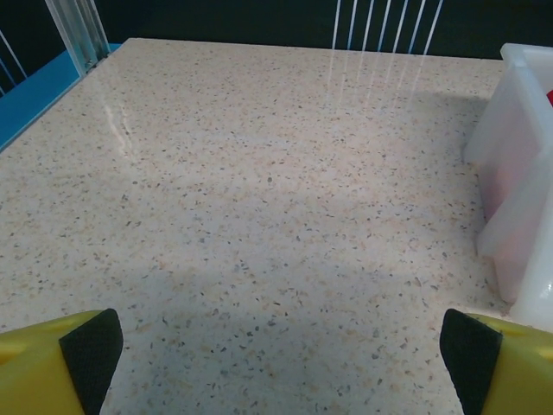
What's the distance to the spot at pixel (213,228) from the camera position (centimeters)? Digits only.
21.8
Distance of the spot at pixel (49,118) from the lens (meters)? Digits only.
0.308
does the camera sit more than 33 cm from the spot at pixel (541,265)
No
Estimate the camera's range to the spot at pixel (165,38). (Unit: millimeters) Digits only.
443
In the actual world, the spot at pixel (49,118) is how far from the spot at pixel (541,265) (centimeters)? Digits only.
37.9
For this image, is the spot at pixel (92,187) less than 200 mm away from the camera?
No
